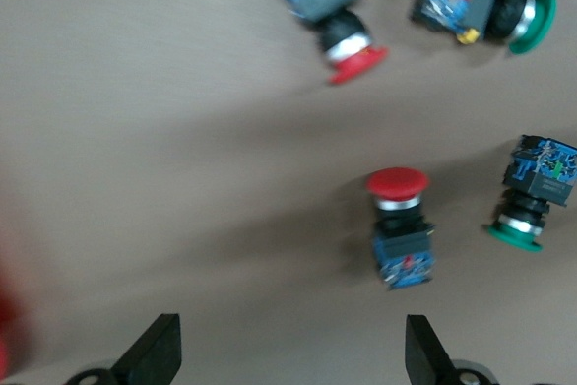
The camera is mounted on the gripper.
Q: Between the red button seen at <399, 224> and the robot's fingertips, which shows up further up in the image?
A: The red button seen at <399, 224> is further up in the image.
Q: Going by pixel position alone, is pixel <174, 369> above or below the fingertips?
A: Pixel <174, 369> appears below the fingertips in the image.
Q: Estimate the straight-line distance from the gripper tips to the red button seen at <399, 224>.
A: Distance is 115 mm.
